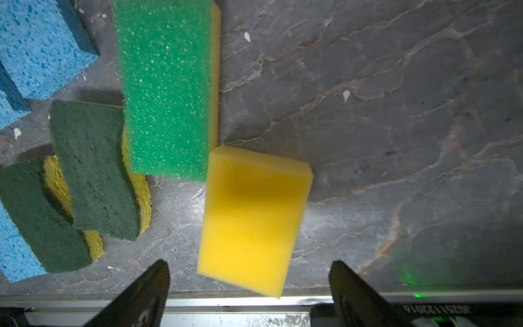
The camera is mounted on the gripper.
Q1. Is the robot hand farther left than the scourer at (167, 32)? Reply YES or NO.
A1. NO

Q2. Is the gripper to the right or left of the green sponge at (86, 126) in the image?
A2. Right

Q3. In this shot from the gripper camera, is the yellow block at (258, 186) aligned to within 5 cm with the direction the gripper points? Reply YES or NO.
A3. YES

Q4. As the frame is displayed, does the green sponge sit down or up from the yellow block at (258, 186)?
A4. Up

